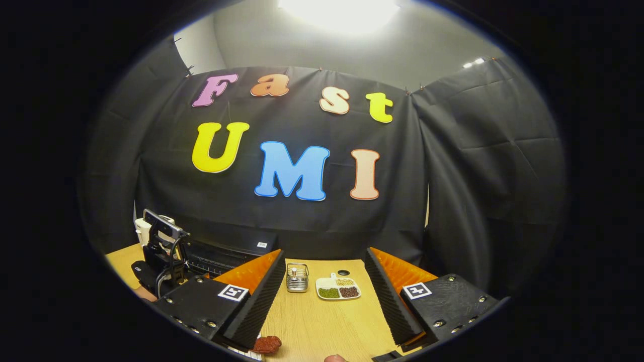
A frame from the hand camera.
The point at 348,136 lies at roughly 792 millimetres from the camera.
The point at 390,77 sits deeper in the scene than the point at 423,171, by 167 millimetres.
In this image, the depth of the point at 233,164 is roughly 701 millimetres.
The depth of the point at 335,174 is 763 millimetres.
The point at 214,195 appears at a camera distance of 673 millimetres.
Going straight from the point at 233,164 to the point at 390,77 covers 1367 millimetres.
